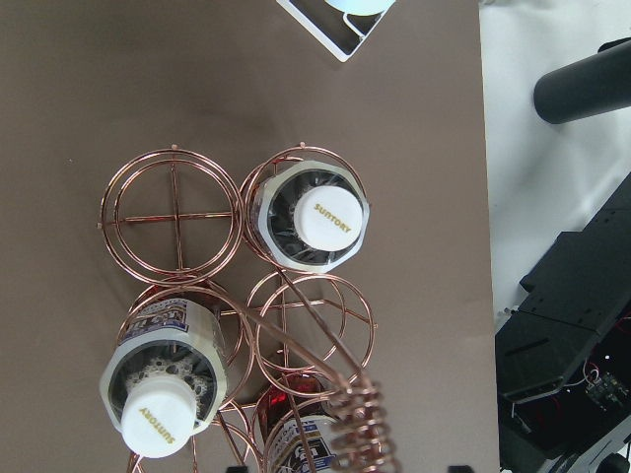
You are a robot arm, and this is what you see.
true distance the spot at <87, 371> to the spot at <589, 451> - 49.7 cm
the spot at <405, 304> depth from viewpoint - 46.6 cm
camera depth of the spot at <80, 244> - 37.9 cm
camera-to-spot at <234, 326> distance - 41.8 cm
